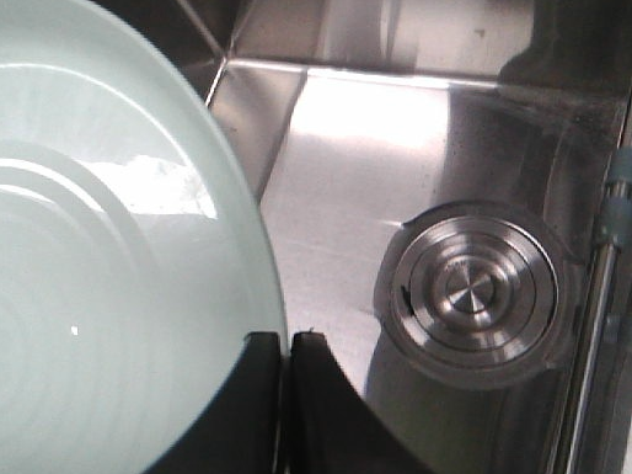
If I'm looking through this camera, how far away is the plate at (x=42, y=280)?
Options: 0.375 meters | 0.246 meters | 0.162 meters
0.162 meters
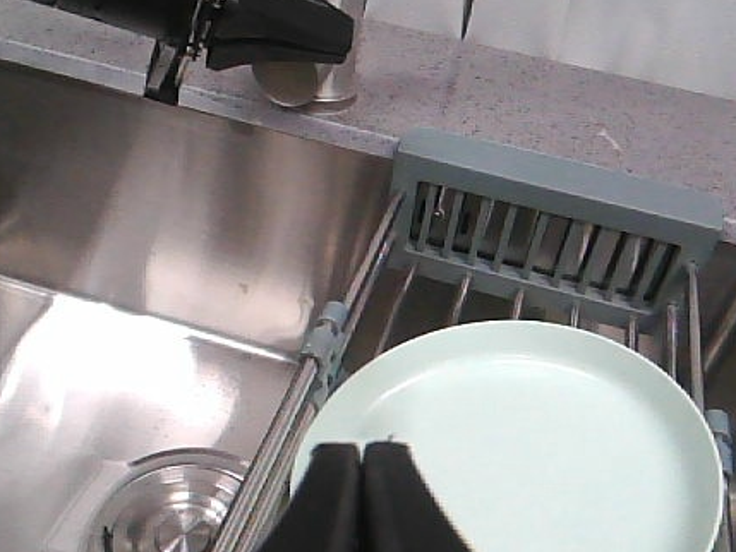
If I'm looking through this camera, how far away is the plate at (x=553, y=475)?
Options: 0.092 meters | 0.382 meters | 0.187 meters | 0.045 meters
0.382 meters
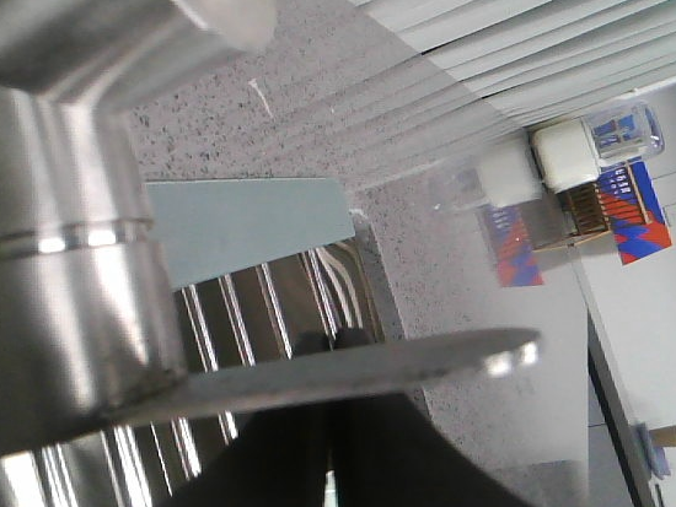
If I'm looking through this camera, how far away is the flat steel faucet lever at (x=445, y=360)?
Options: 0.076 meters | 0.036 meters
0.076 meters
